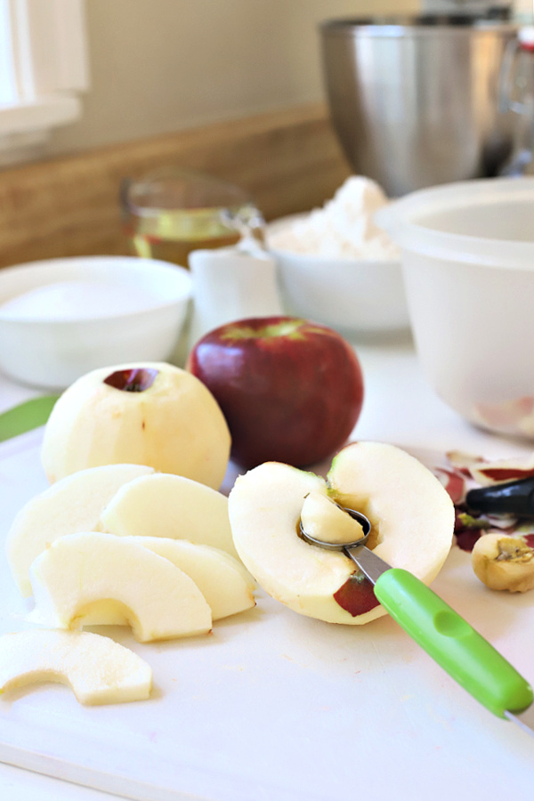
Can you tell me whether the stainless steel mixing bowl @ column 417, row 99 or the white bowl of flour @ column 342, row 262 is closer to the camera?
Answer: white bowl of flour
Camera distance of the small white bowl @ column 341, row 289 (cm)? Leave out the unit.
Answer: 88.1
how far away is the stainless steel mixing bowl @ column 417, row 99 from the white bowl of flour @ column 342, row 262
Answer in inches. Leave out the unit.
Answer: 9.2
